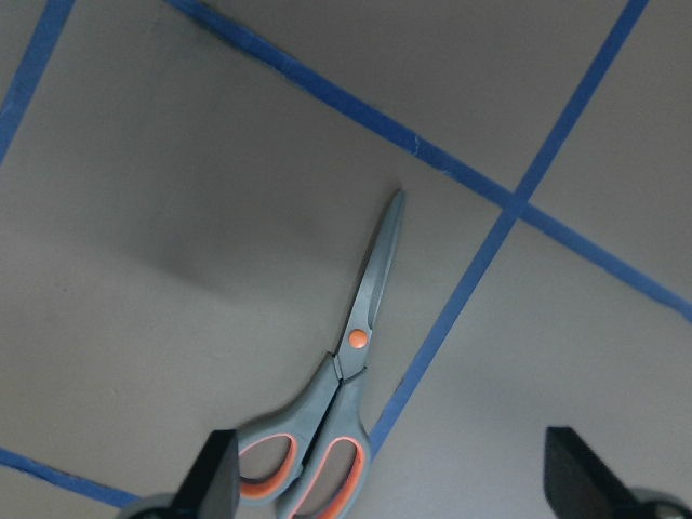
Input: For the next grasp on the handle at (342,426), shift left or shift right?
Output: left
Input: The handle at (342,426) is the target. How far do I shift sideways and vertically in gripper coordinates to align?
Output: left: 0.016 m and down: 0.047 m
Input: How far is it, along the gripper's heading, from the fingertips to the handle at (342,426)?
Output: about 0.114 m
